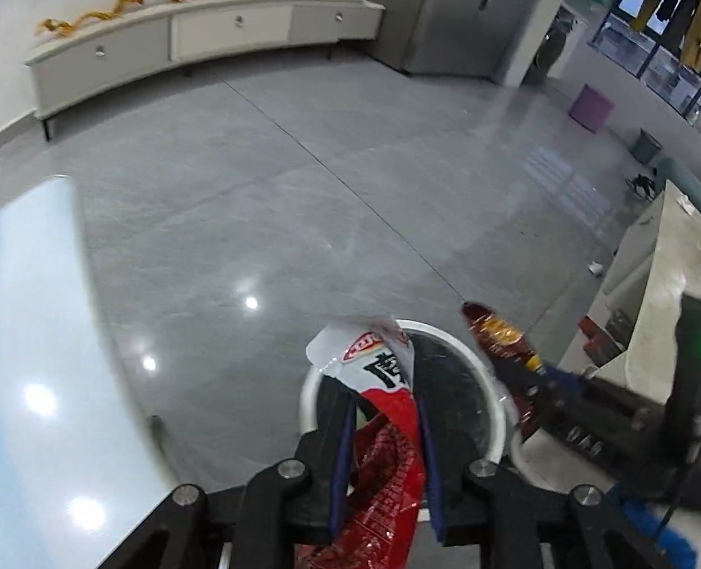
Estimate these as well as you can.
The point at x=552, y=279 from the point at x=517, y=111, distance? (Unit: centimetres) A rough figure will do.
155
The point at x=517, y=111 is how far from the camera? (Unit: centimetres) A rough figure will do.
192
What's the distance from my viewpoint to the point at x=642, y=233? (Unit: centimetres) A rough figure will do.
81
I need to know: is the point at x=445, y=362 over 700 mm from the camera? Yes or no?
No.
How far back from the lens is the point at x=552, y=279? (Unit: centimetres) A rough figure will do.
98
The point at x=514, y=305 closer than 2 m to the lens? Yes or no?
Yes.
